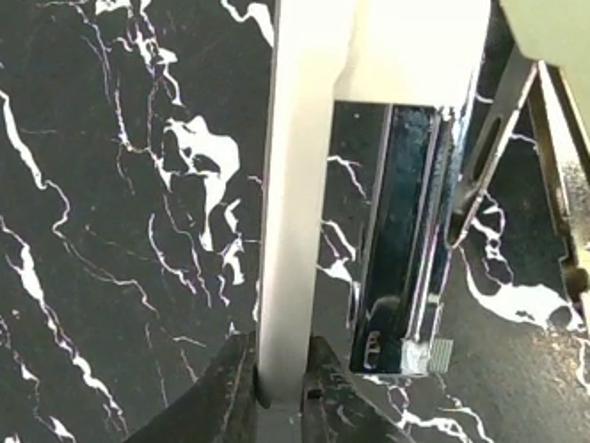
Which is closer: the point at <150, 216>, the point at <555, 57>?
point at <555, 57>
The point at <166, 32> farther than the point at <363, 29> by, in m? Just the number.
0.204
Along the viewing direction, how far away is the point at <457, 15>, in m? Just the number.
0.094
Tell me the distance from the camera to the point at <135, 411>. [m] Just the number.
0.328
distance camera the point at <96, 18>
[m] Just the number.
0.314
